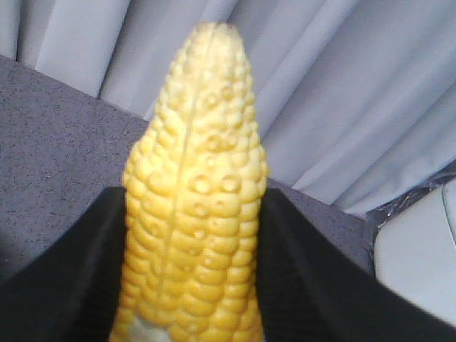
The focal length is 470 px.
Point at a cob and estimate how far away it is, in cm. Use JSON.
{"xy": [195, 176], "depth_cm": 10.6}
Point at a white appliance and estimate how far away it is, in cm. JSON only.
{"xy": [434, 252], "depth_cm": 55.6}
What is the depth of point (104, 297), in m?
0.09
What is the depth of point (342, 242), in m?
0.68
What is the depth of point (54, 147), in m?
0.60
